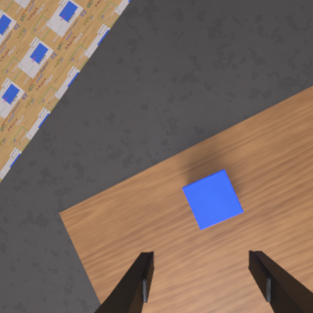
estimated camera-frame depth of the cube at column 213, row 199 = 21.0 cm
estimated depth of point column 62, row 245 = 27.5 cm
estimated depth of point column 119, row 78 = 27.3 cm
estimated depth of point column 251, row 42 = 24.9 cm
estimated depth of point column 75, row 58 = 131.3 cm
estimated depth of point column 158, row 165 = 25.9 cm
